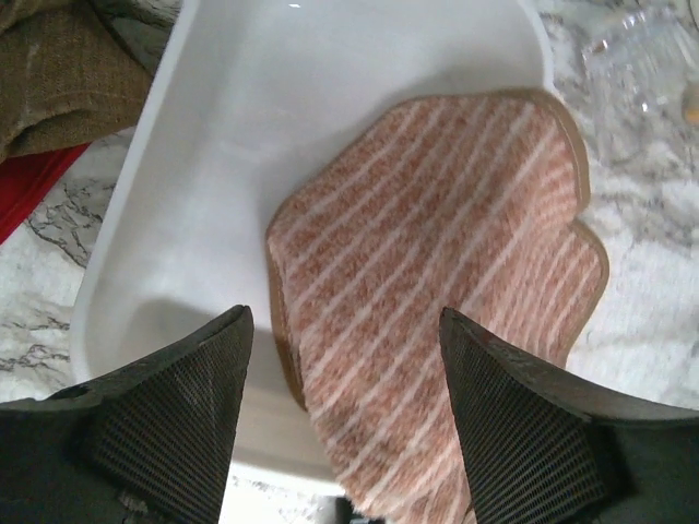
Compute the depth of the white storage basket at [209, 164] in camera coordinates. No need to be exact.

23 cm

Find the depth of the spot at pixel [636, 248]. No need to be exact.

28 cm

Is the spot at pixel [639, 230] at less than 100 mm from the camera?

no

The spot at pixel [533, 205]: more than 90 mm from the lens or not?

yes

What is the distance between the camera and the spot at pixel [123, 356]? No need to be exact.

18 cm

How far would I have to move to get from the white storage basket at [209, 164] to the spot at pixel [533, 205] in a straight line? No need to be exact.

16 cm

